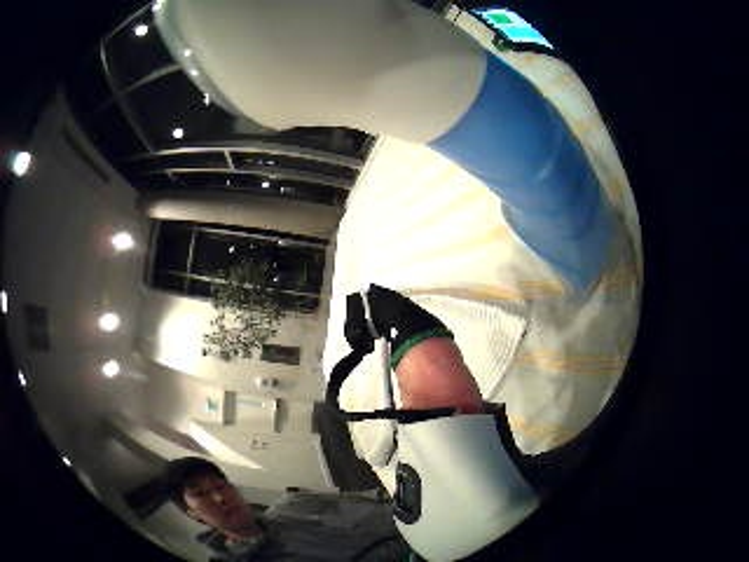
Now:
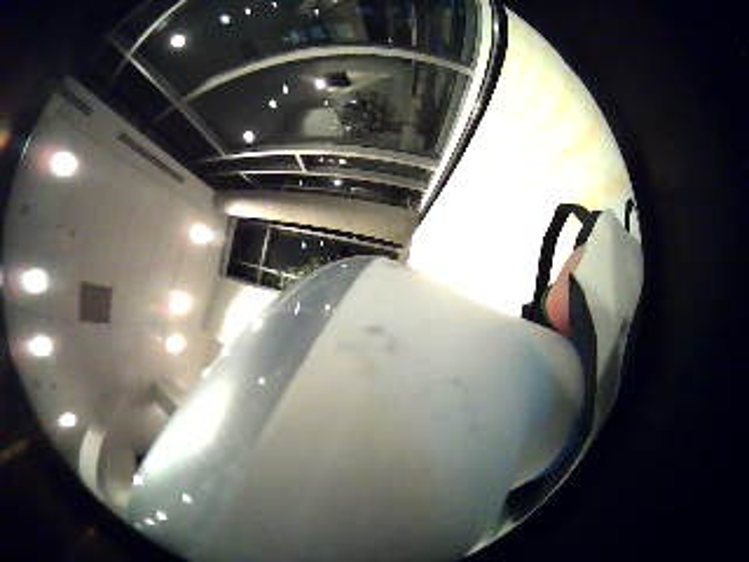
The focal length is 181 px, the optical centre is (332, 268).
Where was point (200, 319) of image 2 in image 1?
[130, 339]
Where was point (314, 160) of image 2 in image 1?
[244, 158]
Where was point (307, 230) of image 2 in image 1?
[233, 231]
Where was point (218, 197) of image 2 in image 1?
[142, 199]
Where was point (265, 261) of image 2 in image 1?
[192, 267]
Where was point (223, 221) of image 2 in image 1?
[146, 225]
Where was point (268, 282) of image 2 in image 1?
[196, 290]
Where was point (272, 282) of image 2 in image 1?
[201, 289]
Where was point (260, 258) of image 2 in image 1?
[187, 265]
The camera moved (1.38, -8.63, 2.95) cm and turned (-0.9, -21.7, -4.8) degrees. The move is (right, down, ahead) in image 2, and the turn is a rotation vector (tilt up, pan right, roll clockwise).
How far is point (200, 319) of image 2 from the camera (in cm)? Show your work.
Same point in image 1: (130, 339)
Lens distortion: too large to triangulate
Depth ≈ 333.6 cm
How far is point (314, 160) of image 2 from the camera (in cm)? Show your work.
Same point in image 1: (244, 158)
Lens distortion: too large to triangulate
Depth ≈ 229.7 cm
